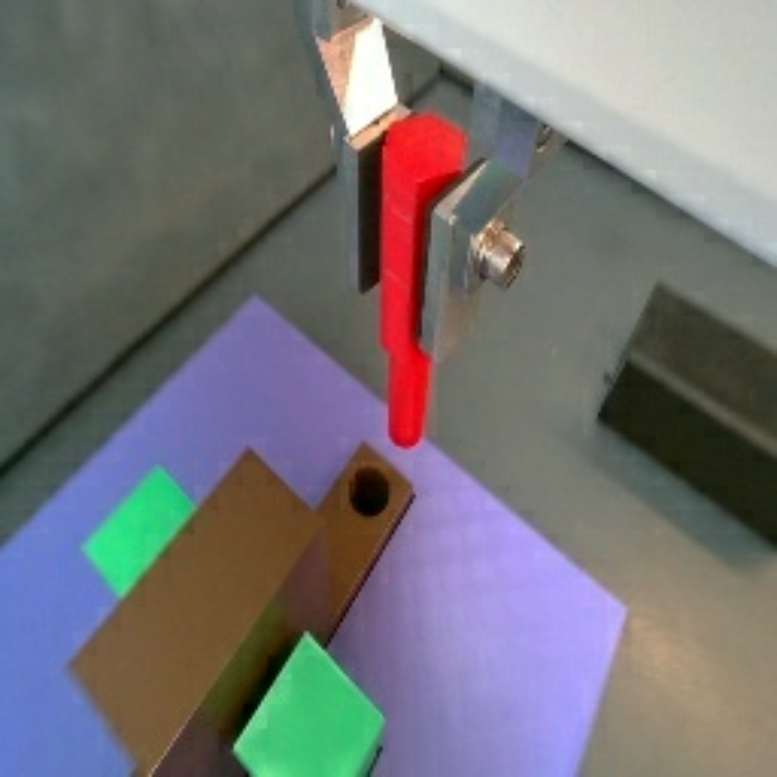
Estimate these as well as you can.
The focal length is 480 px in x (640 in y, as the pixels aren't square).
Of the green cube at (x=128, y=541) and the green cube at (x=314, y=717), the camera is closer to the green cube at (x=314, y=717).
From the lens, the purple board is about 19.6 centimetres away.
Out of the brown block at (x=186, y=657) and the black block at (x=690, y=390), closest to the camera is the brown block.
